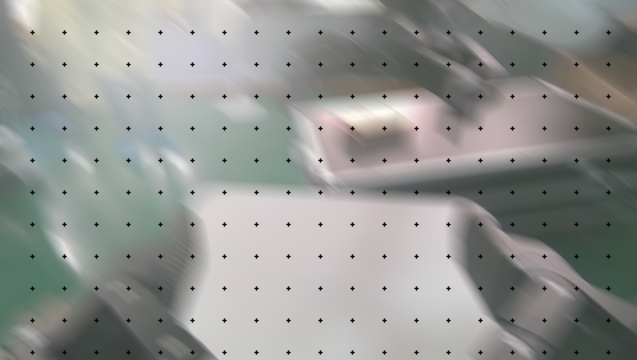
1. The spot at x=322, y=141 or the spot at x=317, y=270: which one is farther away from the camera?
spot at x=322, y=141
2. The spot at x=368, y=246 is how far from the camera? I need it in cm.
54.6
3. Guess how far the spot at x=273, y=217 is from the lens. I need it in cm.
59.1
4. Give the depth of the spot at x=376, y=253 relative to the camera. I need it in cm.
53.6
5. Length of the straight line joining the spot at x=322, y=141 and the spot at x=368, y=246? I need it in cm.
128.1
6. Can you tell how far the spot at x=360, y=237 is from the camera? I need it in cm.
56.0
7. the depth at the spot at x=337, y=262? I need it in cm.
52.5
